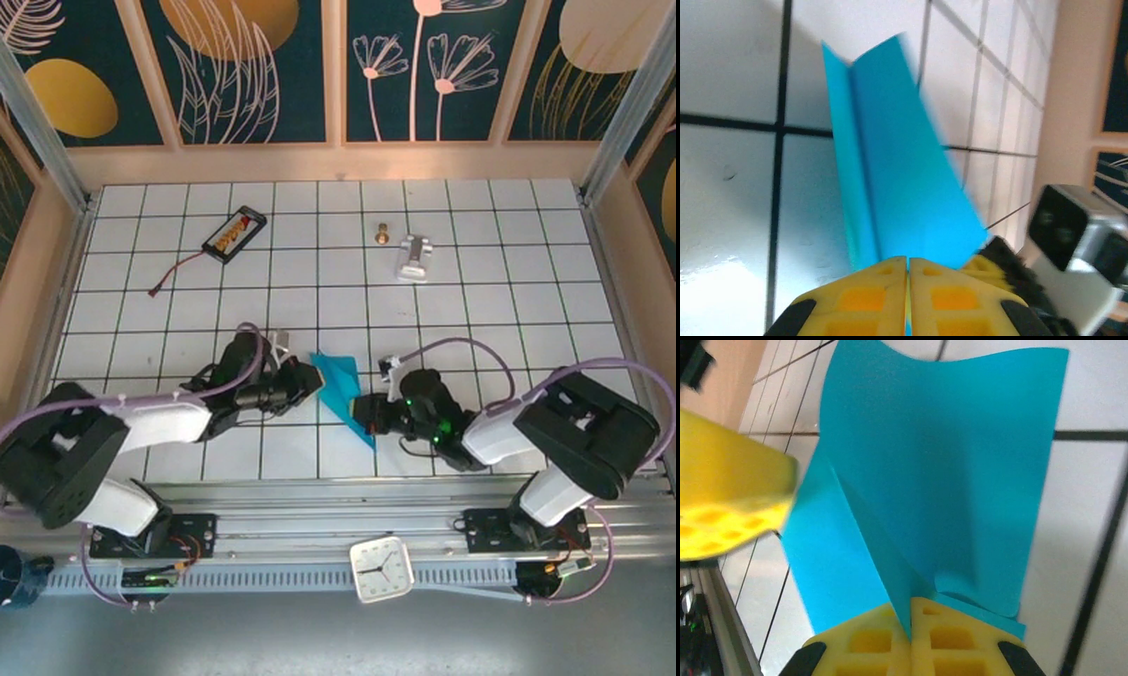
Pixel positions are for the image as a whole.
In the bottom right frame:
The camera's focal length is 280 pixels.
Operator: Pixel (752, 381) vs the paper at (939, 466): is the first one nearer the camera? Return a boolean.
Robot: false
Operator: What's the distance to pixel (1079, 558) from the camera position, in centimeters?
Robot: ~8 centimeters
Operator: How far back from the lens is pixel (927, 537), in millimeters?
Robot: ~109 millimeters
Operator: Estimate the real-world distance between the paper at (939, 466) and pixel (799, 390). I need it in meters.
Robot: ~0.27 meters
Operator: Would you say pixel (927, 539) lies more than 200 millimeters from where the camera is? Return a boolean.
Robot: false
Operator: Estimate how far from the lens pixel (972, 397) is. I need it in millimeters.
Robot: ~117 millimeters
